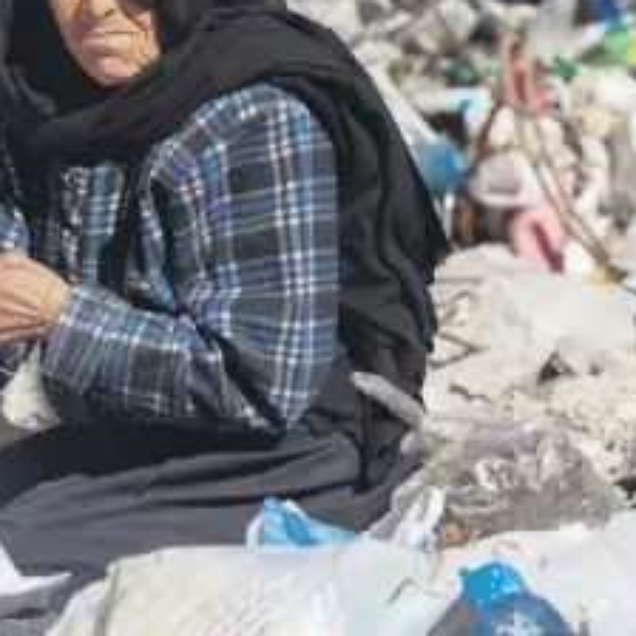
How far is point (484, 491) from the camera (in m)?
7.559
